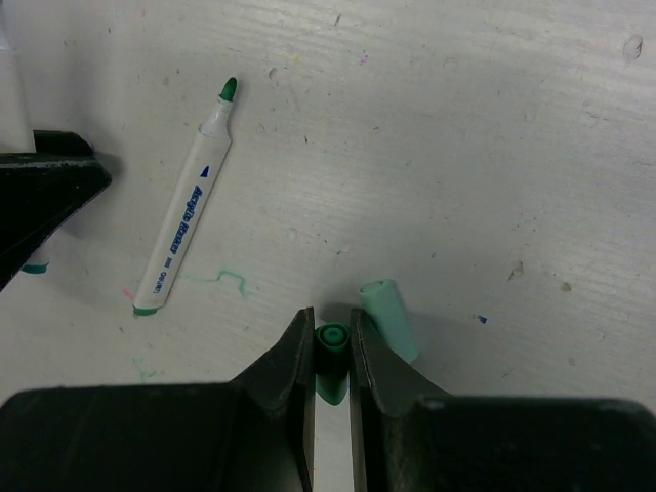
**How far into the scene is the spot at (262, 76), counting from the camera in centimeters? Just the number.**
13.3

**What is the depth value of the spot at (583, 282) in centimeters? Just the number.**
12.0

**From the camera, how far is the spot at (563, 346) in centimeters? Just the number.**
12.8

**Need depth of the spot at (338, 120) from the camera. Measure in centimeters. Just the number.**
13.0

